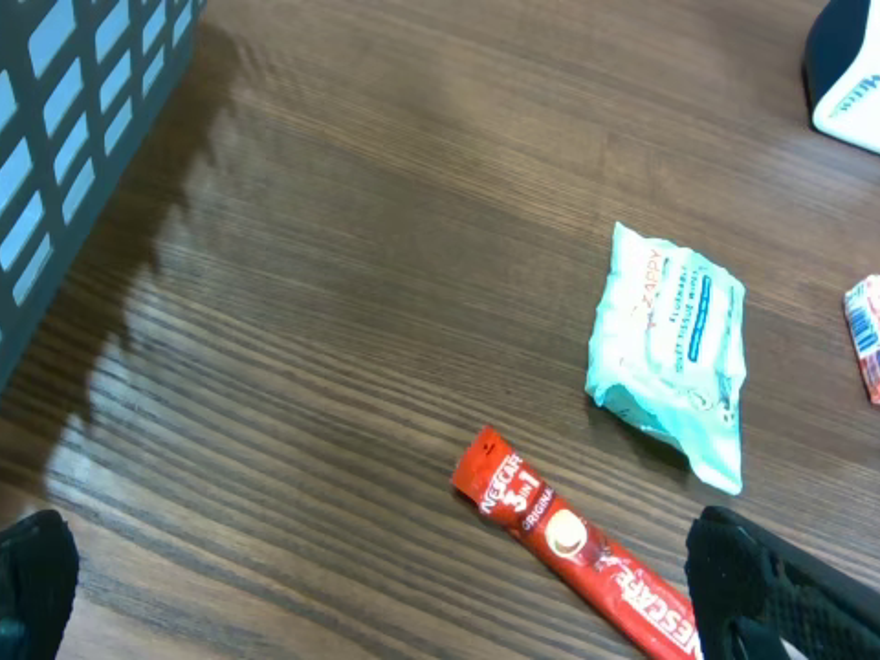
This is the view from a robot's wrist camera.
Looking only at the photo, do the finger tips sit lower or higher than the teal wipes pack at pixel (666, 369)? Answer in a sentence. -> In the photo, the finger tips appear lower than the teal wipes pack at pixel (666, 369).
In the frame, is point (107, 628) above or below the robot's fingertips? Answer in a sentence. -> Point (107, 628) appears below the robot's fingertips in the frame.
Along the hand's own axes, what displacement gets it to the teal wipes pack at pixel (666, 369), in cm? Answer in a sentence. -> The fingertips will meet the teal wipes pack at pixel (666, 369) after a gripper-frame move of 12.7 centimeters to the right, 6.1 centimeters down and 16.2 centimeters forward.
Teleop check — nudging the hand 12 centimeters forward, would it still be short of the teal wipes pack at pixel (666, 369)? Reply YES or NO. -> YES
